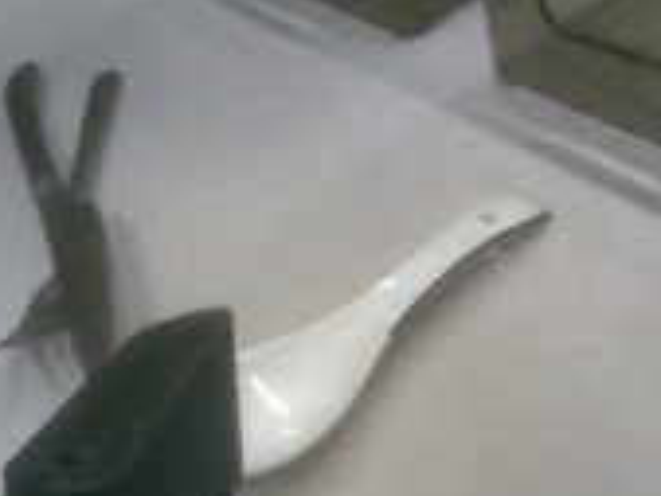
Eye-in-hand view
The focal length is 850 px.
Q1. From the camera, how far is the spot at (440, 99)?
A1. 31.9 centimeters

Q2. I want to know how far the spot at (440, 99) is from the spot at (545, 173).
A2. 6.2 centimeters

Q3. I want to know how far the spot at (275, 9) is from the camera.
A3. 40.3 centimeters

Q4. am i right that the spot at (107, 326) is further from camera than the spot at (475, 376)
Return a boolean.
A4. true

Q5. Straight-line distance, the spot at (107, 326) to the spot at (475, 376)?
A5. 11.9 centimeters

